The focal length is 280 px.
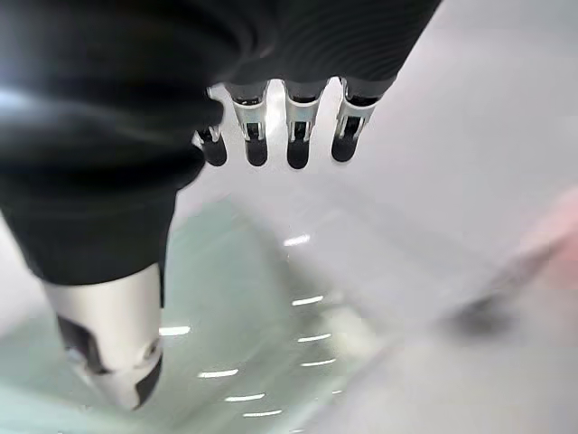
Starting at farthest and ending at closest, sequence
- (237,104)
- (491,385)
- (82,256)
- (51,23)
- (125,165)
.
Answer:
(491,385), (237,104), (82,256), (125,165), (51,23)

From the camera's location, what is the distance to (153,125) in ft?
0.200

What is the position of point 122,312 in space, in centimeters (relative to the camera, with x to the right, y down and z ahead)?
(-9.4, 5.0, 17.7)

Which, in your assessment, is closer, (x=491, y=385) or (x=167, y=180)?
(x=167, y=180)

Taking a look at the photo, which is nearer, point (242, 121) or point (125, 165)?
point (125, 165)

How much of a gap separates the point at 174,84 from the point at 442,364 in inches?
22.02

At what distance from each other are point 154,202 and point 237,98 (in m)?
0.079

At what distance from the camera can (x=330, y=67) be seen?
7.7 centimetres

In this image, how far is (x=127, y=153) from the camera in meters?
0.095

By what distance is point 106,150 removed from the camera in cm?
8.2

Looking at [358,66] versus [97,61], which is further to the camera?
[358,66]

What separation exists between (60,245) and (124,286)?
4.8 centimetres

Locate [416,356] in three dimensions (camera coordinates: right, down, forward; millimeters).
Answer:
(239, 212, 482)

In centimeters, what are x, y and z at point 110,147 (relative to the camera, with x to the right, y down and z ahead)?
(-4.1, -2.1, 7.2)

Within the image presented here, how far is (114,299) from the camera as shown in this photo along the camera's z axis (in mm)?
167

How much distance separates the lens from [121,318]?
7.10 inches

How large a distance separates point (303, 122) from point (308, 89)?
0.114 ft

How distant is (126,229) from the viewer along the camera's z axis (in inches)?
5.04

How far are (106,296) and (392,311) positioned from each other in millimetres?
513

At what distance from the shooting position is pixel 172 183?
3.44 inches

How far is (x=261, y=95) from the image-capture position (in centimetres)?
16.0

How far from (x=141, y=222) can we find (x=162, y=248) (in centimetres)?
3.2

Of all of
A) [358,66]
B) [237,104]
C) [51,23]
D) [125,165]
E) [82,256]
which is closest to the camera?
[51,23]
